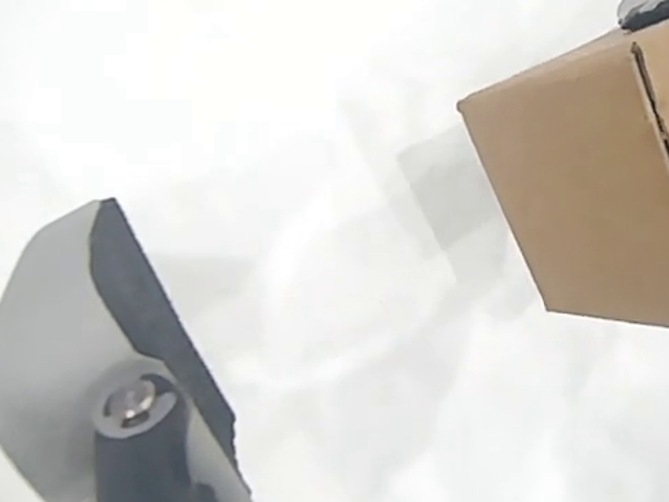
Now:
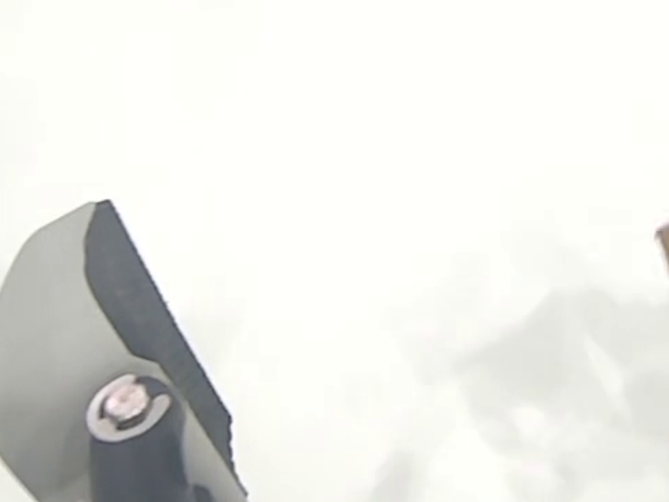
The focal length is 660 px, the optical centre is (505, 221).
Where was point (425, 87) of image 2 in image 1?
out of view
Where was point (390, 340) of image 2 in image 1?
[369, 189]
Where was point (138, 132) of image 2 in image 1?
out of view
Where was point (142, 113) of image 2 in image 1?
out of view
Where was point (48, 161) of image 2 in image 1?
out of view
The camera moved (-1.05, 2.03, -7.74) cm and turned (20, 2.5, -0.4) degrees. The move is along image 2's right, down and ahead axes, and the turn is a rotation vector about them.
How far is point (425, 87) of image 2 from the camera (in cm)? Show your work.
In image 1: out of view, so can't triangulate
Depth ≈ 42.6 cm
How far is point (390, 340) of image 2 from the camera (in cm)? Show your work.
In image 1: (369, 189)
Lens distortion: small
Without the rotation = (369, 189) rotated by (-20, -2.5, 0.4) degrees = (331, 425)
Shift in y = 425 - 340 = 85 px
Pixels from centre = 425 - 221 = 204 px
Depth = (focal length · move down - pixels from centre · move ahead) / shift = (660 · 2.03 - 204 · (-7.74)) / 85 = (1339.8 - (-1578.96)) / 85 = 2918.76 / 85 = 34.3 cm
